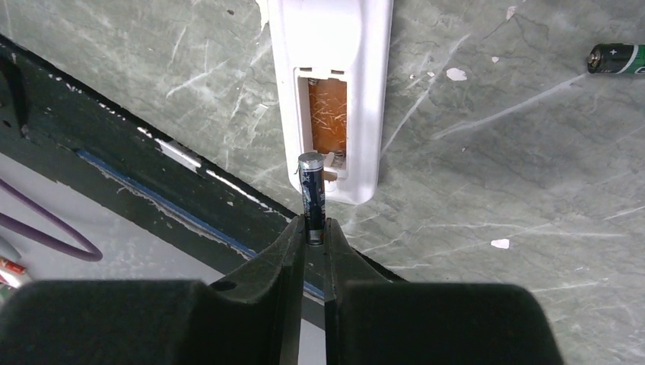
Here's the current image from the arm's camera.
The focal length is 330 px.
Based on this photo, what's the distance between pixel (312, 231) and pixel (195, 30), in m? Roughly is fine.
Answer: 0.12
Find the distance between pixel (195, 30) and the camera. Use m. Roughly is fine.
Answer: 0.16
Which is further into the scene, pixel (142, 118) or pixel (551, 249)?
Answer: pixel (142, 118)
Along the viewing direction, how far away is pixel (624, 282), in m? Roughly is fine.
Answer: 0.18
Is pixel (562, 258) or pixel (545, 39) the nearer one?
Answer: pixel (545, 39)
